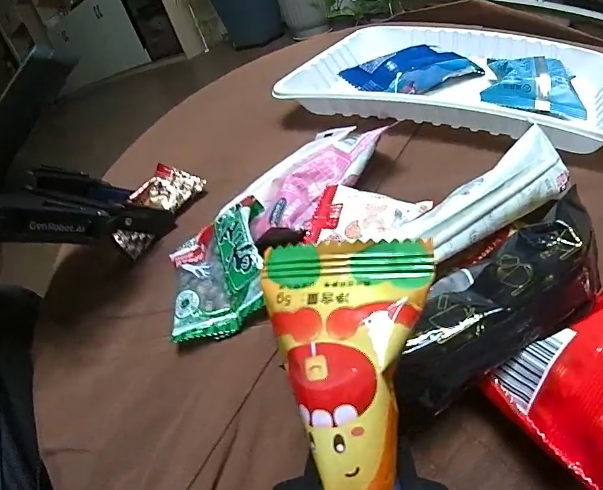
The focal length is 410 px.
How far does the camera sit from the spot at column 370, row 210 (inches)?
It's 7.2 inches away.

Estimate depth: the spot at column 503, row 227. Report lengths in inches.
The depth is 5.7 inches.

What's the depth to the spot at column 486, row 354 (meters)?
Close to 0.114 meters.

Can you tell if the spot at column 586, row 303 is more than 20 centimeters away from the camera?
no

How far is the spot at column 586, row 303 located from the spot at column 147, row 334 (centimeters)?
My estimate is 21.8 centimeters.

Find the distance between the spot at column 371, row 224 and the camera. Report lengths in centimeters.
It's 17.6 centimeters away.

